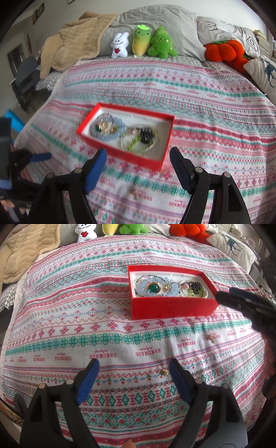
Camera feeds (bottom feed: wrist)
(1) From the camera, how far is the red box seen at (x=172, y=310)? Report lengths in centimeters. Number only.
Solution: 16.7
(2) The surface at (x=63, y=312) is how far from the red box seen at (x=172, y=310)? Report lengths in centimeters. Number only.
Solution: 20.1
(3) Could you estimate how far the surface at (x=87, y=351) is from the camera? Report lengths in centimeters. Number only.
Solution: 14.4
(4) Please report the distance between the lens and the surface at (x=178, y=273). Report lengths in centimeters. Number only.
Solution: 18.7
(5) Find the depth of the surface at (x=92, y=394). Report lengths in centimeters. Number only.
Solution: 12.5
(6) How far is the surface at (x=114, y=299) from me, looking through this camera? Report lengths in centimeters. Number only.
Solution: 20.3
